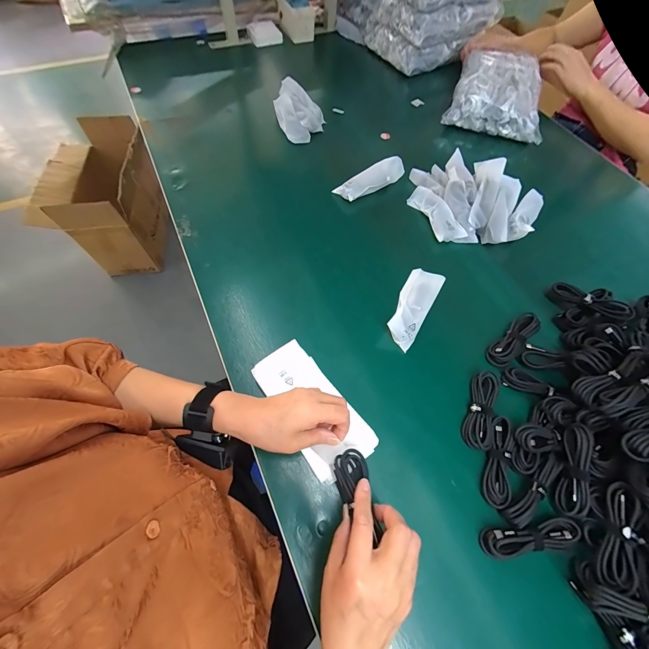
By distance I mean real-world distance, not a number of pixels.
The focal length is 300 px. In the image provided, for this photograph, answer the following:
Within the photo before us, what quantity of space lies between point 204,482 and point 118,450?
8.3 cm

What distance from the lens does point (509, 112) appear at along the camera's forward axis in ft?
2.297

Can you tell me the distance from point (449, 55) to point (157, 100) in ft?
2.850

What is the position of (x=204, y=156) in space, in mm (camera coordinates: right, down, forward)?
(-286, -402, 707)

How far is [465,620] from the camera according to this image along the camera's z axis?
0.325 metres

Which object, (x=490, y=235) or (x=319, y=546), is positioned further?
(x=490, y=235)

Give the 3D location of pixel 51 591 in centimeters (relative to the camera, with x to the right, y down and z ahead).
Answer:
(-14.7, 14.4, 15.9)

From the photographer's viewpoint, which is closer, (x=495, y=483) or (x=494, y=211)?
(x=495, y=483)

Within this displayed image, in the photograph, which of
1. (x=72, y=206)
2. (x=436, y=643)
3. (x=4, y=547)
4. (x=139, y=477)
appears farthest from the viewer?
(x=72, y=206)

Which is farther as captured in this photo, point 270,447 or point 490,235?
point 490,235

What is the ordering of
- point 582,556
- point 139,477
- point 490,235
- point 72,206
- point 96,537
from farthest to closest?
point 72,206
point 490,235
point 582,556
point 139,477
point 96,537

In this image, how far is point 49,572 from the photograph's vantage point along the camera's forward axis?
164mm

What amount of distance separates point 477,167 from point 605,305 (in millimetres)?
370

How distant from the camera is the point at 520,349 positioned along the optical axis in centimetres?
46.1

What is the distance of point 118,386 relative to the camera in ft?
1.116

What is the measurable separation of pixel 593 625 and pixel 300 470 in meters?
0.362

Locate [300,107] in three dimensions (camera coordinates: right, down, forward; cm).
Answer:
(-5.8, -52.4, 71.3)

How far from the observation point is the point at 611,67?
0.794 m

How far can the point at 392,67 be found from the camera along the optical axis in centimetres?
91.0

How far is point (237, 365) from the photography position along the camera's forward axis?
0.443 metres

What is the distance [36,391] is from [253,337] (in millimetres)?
253

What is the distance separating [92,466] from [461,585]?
402 mm

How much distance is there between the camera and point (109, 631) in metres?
0.167
